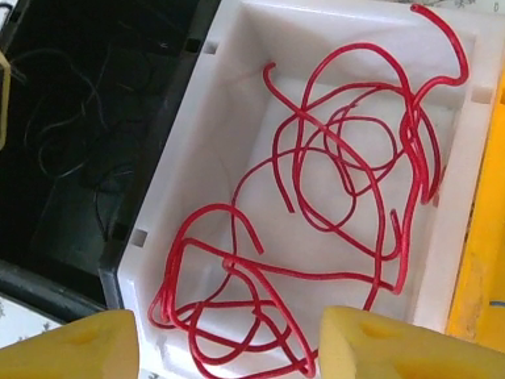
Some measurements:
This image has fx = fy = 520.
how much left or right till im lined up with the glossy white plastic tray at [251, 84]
right: 0.6 inches
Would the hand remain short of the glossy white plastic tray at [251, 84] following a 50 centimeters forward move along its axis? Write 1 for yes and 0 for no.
0
